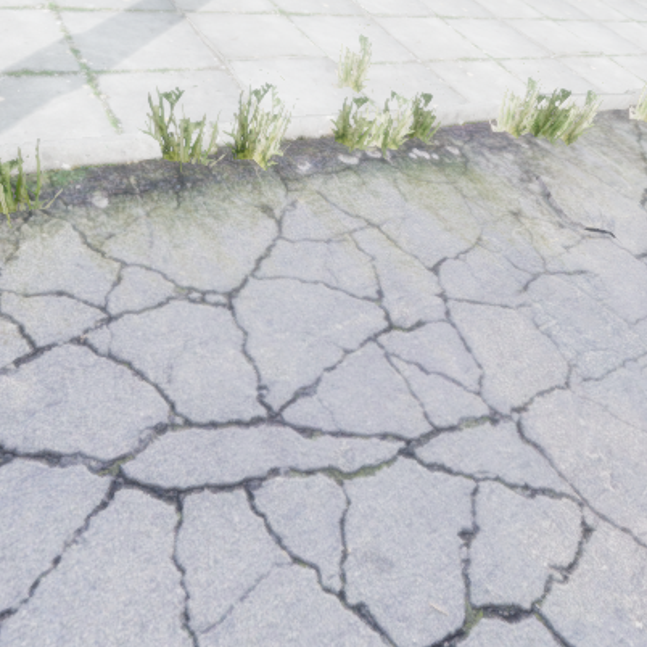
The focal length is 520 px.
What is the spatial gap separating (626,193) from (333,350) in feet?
10.3

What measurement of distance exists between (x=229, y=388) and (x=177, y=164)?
5.39 ft

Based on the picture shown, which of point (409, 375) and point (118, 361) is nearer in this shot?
point (118, 361)

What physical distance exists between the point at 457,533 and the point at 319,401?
2.61 ft

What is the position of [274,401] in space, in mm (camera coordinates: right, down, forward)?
(-207, 342, 2277)

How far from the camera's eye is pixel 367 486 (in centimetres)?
209

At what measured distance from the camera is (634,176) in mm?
4314

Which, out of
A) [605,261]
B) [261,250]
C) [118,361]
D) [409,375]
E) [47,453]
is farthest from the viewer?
[605,261]

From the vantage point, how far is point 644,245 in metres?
3.64

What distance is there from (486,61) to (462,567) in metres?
5.14

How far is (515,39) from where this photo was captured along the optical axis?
596 centimetres

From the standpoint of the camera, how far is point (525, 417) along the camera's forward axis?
2453 millimetres

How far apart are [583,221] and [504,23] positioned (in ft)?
13.2

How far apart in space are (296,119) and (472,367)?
2.11 m

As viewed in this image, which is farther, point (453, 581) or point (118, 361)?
point (118, 361)

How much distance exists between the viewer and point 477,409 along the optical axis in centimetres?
244

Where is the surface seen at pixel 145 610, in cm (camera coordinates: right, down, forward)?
(-57, 93, 170)

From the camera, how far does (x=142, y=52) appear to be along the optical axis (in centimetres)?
404

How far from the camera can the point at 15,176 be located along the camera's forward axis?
2.90m

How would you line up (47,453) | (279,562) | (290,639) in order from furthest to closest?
(47,453), (279,562), (290,639)

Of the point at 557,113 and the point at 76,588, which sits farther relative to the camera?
the point at 557,113

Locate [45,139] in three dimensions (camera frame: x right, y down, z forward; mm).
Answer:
(-1618, -1084, 3152)

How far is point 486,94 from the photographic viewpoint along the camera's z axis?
15.7 ft
